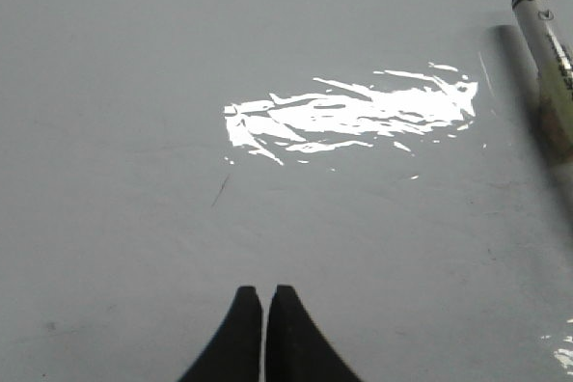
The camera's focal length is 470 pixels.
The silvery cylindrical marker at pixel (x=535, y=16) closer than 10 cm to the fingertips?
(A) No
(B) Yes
A
